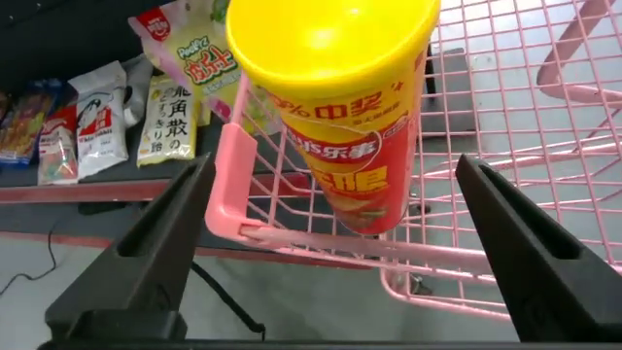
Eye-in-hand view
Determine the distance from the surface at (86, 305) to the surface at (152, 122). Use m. 0.566
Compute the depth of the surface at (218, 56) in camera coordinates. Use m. 0.381
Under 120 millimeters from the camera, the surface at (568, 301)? yep
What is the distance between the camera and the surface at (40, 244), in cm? 137.5
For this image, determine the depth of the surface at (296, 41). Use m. 0.094
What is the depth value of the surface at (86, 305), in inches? 2.4
